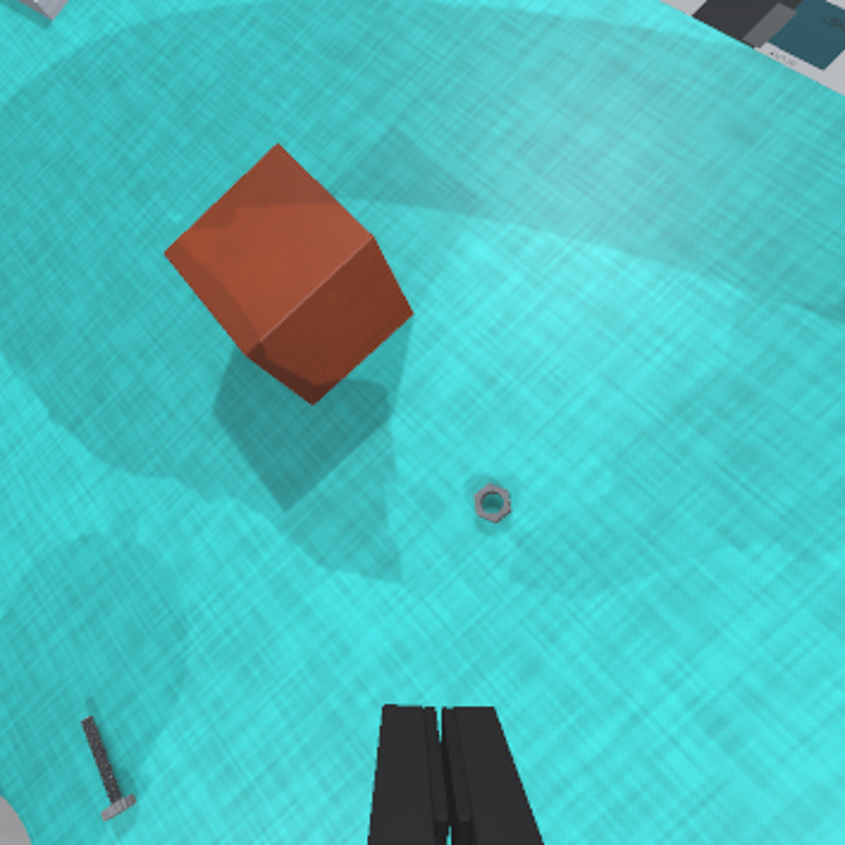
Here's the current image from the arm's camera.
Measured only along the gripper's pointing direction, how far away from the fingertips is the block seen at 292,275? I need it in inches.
~1.9 in
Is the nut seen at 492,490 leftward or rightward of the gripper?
right
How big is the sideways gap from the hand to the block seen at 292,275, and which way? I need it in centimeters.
left 3.5 cm
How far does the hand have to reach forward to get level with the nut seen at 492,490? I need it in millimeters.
~53 mm
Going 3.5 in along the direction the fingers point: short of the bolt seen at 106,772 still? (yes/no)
no
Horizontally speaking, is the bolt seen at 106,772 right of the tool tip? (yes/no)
no
